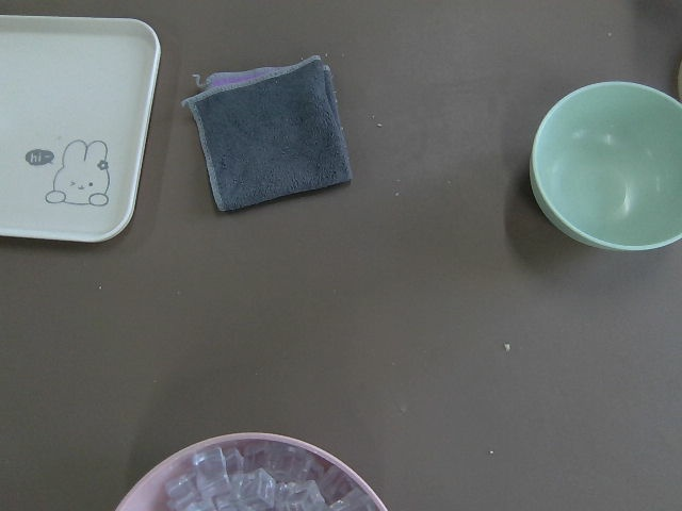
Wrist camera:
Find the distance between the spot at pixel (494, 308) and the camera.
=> 407 millimetres or so.
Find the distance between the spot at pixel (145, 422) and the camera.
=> 407 millimetres or so.
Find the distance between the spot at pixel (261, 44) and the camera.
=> 472 millimetres or so.
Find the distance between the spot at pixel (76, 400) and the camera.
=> 415 millimetres or so.
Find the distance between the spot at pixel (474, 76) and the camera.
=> 451 millimetres or so.
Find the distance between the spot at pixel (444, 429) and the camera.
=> 391 millimetres or so.
